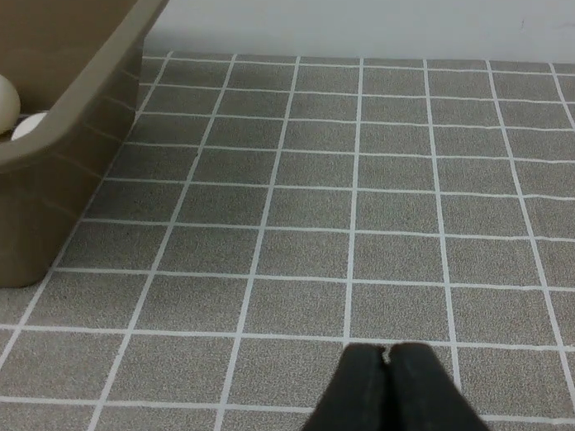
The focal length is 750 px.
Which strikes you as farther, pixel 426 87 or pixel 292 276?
pixel 426 87

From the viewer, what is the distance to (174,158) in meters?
0.46

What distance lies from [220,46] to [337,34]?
3.50 inches

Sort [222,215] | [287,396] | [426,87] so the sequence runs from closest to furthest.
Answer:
[287,396] < [222,215] < [426,87]

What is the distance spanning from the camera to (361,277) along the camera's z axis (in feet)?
1.21

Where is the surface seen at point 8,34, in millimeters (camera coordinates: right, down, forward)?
(-167, -110, 473)

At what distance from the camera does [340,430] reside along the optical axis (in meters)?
0.09

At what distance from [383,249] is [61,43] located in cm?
24.0

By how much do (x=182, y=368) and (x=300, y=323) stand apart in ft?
0.18

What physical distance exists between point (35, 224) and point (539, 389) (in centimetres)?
23.3

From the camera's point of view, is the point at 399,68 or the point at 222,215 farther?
the point at 399,68

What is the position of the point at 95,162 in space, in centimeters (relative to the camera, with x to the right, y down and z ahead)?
(-10.3, -2.9, 42.0)

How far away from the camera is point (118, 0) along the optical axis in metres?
0.45

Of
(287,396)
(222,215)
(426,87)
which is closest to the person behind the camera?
(287,396)

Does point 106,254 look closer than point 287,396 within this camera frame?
No

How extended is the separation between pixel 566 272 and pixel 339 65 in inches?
10.23

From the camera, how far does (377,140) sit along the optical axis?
0.47 meters

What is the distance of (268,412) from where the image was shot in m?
0.31

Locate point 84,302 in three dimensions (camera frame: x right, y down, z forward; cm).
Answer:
(-9.4, 4.1, 36.2)

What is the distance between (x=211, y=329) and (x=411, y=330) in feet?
0.30

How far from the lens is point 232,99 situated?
52.1 centimetres

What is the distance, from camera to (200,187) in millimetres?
435

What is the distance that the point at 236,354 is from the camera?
332mm
